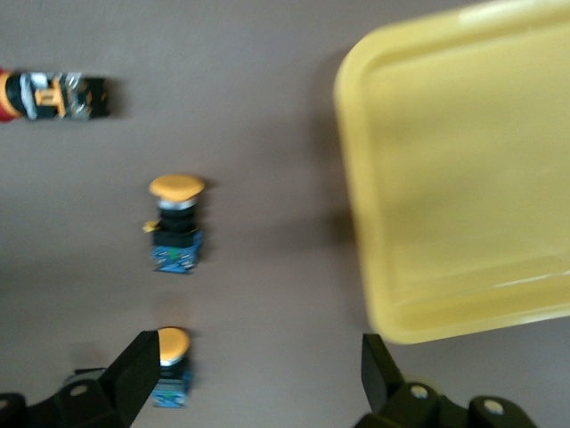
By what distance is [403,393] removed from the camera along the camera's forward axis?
4.10 inches

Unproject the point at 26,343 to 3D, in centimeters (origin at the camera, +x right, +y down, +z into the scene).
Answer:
(-26.4, 13.0, 34.5)

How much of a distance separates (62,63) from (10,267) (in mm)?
192

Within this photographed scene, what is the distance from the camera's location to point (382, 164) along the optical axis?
282 mm

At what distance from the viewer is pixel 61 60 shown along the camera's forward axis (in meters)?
0.253

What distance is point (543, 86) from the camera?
0.861ft

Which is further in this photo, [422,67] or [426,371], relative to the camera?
[426,371]

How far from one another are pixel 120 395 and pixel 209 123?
0.205 meters

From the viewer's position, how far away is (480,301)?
1.043 ft

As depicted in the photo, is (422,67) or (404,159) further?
(404,159)

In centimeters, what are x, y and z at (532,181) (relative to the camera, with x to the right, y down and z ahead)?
(20.8, -2.9, 28.9)

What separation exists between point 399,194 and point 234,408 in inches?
11.50

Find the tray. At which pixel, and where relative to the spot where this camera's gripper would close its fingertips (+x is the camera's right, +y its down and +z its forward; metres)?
[464, 169], offset (0.158, -0.098, 0.122)

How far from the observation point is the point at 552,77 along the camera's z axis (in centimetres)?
26.0

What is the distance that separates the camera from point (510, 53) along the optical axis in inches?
9.98

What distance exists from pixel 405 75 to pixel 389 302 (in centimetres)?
18.8

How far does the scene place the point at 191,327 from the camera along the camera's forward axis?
1.118 ft

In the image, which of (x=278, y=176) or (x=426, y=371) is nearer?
(x=278, y=176)
